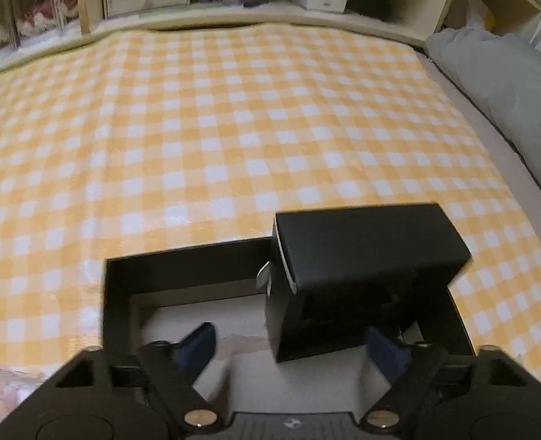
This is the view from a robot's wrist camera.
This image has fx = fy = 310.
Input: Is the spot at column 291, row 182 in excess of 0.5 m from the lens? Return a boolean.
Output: false
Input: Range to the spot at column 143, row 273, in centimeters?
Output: Roughly 17.2 cm.
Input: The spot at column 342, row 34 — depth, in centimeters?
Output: 47.2 cm from the camera.
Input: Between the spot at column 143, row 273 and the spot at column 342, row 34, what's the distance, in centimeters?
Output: Roughly 51.4 cm in a straight line.
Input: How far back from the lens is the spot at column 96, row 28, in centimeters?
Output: Close to 41.5 cm.
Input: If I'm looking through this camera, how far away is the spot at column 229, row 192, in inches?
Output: Depth: 10.6 in.
